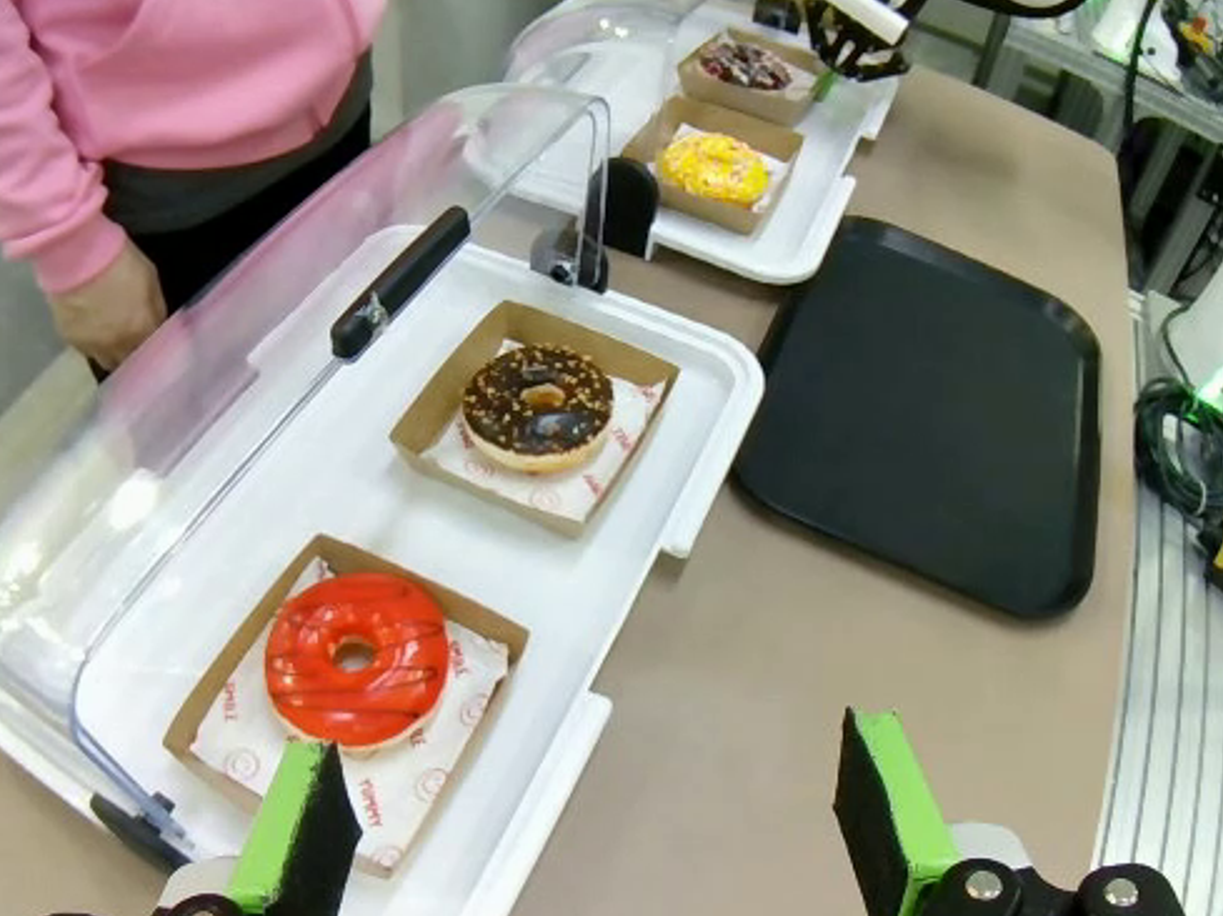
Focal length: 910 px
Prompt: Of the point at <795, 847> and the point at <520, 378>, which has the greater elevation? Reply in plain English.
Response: It's the point at <520, 378>.

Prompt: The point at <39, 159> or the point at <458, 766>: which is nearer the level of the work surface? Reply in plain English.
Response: The point at <458, 766> is lower.

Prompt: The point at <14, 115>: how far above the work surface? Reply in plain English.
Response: Its height is 16.8 centimetres.

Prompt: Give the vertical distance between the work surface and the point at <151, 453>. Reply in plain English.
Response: It's 19.5 centimetres up.

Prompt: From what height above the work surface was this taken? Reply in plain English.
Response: The camera is at 44.0 centimetres.

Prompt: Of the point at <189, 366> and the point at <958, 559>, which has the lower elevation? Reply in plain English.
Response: The point at <958, 559> is lower.

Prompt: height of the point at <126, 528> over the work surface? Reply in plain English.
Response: It's 19.4 centimetres up.

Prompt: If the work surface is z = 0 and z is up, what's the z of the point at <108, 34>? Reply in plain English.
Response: Its height is 19.2 centimetres.

